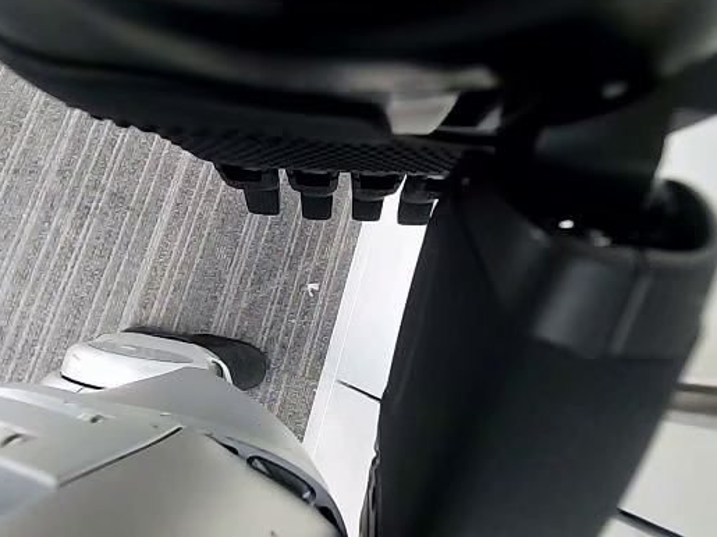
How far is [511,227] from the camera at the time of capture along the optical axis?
4.3cm

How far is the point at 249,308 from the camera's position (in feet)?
2.00

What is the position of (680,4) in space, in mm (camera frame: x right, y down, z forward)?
(29, -24, 39)

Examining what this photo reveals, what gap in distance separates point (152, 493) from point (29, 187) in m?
0.65

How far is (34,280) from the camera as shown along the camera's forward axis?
54.5 centimetres

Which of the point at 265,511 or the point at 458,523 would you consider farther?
the point at 265,511

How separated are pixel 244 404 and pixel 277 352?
0.48m

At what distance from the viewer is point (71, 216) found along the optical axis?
56.5 cm

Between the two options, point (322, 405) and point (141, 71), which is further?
point (322, 405)

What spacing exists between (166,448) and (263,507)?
0.02 metres

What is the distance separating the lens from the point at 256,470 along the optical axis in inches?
3.83

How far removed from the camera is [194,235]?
0.60m

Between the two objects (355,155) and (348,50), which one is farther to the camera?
(355,155)

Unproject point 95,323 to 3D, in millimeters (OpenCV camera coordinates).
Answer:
(-357, 75, 557)

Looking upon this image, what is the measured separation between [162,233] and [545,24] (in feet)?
2.06

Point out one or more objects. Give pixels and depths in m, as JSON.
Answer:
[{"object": "grey striped carpet floor", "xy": [50, 220], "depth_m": 0.558}]

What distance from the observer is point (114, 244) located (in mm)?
575

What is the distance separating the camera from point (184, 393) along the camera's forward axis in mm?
128
